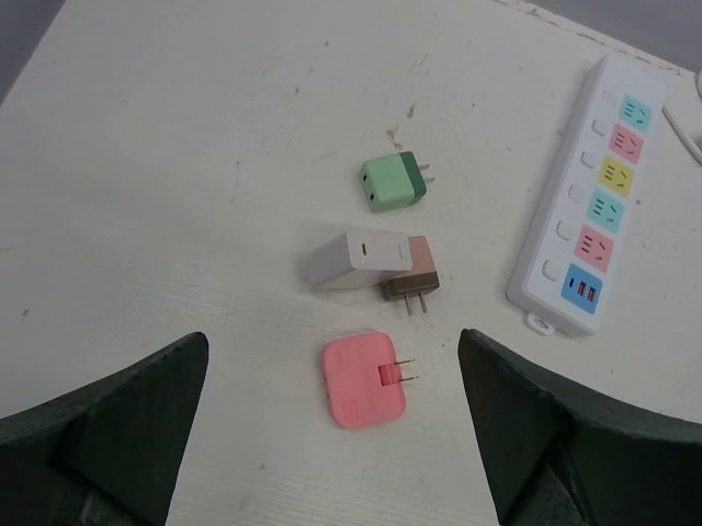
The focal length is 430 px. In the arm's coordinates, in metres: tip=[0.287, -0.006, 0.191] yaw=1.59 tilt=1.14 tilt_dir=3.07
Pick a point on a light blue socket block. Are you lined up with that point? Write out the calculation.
Light blue socket block: pixel (581, 289)
Going straight down, the gripper lands at: (293, 366)
Offset right in the picture ≈ 0.235 m
Offset up in the picture ≈ 0.064 m
Picture right, in the arm's axes = (cos(yaw), sin(yaw)) = (cos(1.59), sin(1.59)) = (-0.019, 1.000)
Picture up, in the arm's axes = (-sin(yaw), cos(yaw)) = (-1.000, -0.019)
Move = offset right · picture right + offset up · picture up = 0.235 · (-0.019, 1.000) + 0.064 · (-1.000, -0.019) = (-0.068, 0.234) m
New position = tip + move = (0.287, -0.006) + (-0.068, 0.234) = (0.219, 0.228) m
Length of the move = √((-0.068)² + 0.234²) = 0.244 m
Lined up (within 0.02 m)? 0.244 ≥ 0.02, so no
